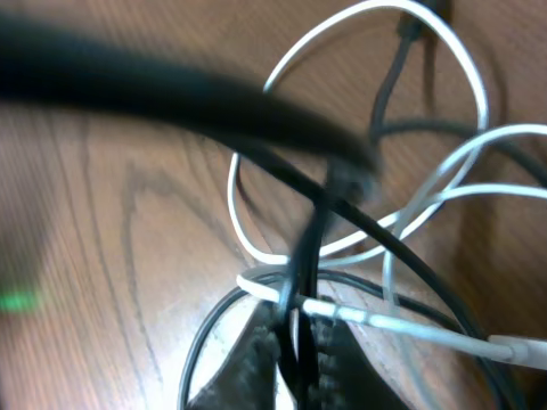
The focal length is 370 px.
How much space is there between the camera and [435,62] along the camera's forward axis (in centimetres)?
16.8

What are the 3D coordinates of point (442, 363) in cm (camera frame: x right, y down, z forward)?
(6.6, 6.2, 14.2)

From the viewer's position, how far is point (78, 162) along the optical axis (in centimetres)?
25.7

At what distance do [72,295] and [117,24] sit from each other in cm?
19.2

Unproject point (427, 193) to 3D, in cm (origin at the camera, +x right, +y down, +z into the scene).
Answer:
(6.7, -0.5, 15.7)

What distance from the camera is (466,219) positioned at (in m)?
0.149

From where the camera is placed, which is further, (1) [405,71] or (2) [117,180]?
(2) [117,180]

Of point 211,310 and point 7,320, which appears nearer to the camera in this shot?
point 211,310

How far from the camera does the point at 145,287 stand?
0.690ft

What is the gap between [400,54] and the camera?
0.577 ft

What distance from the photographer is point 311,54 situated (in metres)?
0.197

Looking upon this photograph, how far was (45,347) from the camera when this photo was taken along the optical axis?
233mm

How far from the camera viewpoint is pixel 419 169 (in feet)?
0.528

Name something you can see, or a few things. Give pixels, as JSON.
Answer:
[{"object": "white cable", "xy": [403, 325]}]

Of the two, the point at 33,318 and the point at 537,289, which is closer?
the point at 537,289

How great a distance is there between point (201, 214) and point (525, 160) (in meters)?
0.155

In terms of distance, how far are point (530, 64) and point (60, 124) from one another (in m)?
0.291

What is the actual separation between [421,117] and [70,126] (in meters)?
0.238
